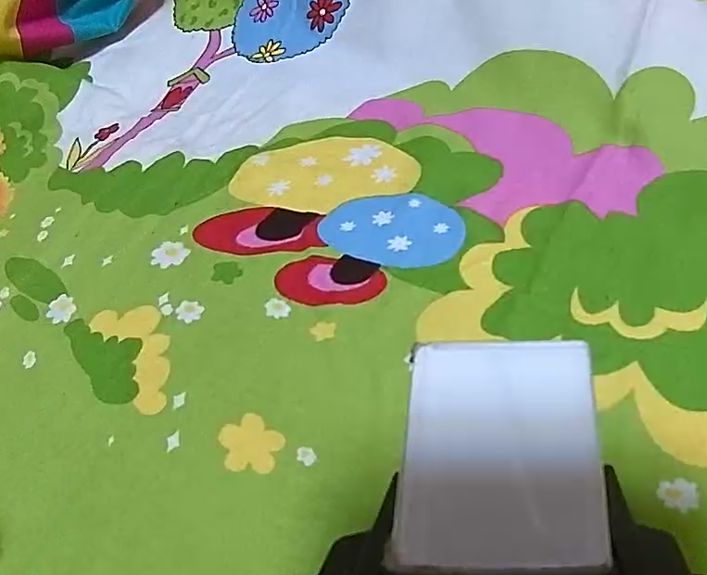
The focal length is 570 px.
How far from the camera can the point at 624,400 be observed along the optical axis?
0.127 meters

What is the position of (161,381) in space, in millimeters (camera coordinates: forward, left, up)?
(175, 63, -28)

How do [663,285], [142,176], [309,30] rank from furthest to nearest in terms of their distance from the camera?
[309,30]
[142,176]
[663,285]

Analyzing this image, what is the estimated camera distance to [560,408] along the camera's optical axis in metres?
0.092

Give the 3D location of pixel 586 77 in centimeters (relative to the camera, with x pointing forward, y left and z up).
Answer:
(22.0, -9.5, 9.3)

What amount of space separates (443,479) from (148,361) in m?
0.127

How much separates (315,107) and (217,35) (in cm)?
15.0

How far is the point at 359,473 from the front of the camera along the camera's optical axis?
134 mm

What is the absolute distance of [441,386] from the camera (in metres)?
0.099

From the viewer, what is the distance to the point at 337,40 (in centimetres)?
31.9

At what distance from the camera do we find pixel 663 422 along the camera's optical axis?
0.120m

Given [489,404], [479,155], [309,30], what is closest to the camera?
[489,404]

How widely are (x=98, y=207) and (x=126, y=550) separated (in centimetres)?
19.1

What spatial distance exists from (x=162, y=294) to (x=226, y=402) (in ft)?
0.212

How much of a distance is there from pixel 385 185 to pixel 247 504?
5.10 inches

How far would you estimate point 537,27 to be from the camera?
0.239 metres

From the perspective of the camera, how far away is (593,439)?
0.088 metres

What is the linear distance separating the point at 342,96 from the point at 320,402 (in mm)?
184

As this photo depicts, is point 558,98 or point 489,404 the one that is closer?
point 489,404

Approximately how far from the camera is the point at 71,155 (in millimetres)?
338

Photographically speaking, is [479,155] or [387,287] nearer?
[387,287]

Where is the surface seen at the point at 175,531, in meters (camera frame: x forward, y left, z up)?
(0.135, 0.050, -0.061)

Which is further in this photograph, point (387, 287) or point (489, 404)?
point (387, 287)
